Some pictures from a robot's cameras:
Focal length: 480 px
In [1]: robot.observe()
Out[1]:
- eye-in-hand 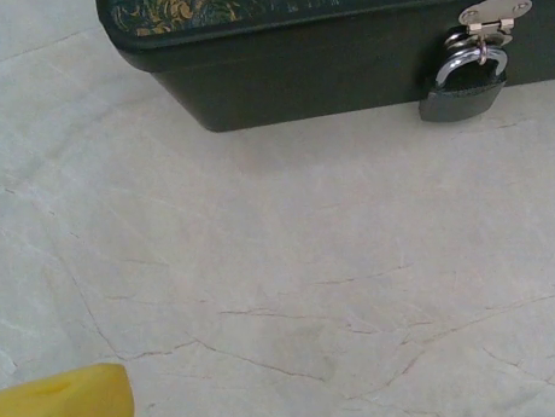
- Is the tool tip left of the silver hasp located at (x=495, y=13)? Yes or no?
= yes
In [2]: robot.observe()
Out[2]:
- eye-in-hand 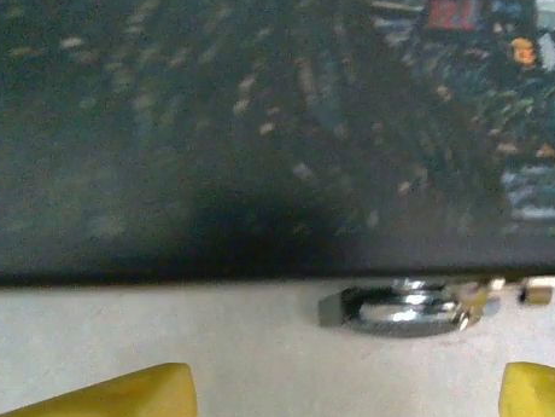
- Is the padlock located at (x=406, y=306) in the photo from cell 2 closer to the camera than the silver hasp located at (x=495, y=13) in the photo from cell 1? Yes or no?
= yes
